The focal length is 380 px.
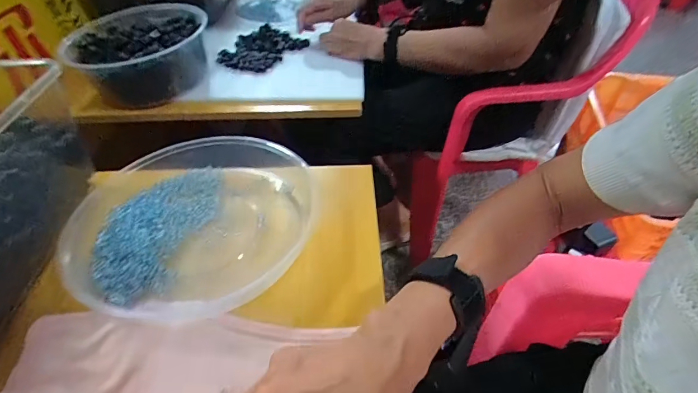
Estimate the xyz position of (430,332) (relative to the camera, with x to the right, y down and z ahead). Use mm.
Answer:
(54, 91, 253)

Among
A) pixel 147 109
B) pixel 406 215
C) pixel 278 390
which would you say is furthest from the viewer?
pixel 406 215

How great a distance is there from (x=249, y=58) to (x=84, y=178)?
41.3 cm

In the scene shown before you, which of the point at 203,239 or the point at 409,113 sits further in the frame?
the point at 409,113

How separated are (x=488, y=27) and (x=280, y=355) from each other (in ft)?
1.807

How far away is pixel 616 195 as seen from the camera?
0.268 m

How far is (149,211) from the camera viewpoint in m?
0.400

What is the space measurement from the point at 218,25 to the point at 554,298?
0.889 meters

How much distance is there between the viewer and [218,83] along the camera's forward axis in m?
0.719

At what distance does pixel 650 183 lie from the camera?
247 millimetres

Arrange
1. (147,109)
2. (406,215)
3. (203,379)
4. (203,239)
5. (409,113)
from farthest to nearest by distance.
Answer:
(406,215) > (409,113) > (147,109) > (203,239) > (203,379)

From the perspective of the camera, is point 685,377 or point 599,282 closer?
point 685,377

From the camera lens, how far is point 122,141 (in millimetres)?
687

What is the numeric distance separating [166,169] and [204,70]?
30.7cm

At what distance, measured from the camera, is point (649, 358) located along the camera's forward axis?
0.781ft

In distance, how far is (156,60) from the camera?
0.564 m

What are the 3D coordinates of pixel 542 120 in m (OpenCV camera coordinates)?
(0.388, -0.153, 0.758)

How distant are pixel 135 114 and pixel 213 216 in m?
0.351

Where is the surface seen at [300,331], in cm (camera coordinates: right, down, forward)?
(-4.1, 11.3, 31.9)

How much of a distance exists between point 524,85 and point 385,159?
1.002 feet

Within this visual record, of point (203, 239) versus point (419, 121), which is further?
point (419, 121)

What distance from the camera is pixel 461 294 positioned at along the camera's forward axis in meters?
0.268

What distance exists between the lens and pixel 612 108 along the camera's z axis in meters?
1.101
